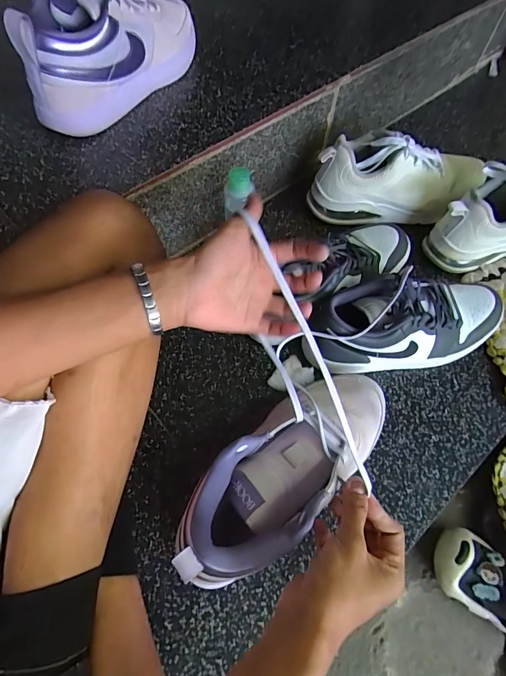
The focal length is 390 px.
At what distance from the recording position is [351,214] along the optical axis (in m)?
0.64

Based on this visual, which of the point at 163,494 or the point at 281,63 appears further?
the point at 281,63

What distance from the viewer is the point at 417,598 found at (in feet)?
1.76

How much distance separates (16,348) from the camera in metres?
0.30

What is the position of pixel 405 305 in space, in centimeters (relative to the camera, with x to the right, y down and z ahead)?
(18.2, -3.9, 46.5)

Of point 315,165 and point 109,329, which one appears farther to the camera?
point 315,165

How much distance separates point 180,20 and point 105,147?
8.88 inches

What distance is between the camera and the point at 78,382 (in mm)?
343

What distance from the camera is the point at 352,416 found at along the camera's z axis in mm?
440

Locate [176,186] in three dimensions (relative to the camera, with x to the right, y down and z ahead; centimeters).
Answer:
(-10.0, -19.8, 51.0)

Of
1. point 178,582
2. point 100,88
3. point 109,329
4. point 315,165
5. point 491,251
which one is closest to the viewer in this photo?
point 109,329

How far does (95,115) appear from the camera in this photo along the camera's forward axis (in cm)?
48.6

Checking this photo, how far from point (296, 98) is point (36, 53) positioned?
33.5 cm

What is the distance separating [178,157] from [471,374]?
1.596 feet

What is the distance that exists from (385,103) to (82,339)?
0.72 metres

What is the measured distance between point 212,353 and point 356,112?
0.50 m

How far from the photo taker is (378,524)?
1.185 feet

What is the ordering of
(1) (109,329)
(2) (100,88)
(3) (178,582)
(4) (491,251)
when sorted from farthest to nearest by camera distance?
(4) (491,251) > (2) (100,88) > (3) (178,582) > (1) (109,329)

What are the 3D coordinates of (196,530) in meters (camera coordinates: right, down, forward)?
(-0.049, 0.166, 0.336)

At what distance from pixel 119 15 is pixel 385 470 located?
61.6 centimetres

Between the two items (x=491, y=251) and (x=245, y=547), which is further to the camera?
(x=491, y=251)

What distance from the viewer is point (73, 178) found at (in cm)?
46.9

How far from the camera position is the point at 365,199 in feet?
1.99
